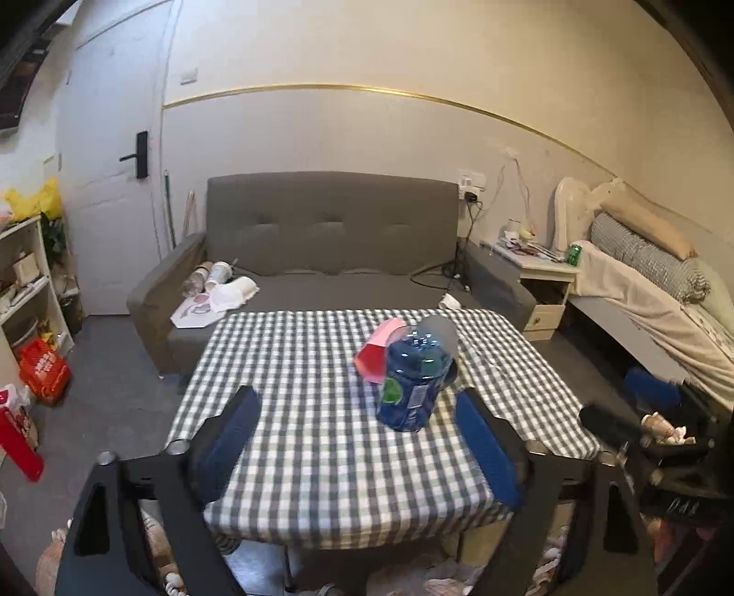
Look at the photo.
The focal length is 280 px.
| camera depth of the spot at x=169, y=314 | 0.829 m |
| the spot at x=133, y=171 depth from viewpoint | 0.967 m |
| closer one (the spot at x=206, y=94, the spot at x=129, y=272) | the spot at x=206, y=94 |
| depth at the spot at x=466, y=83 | 0.971 m |
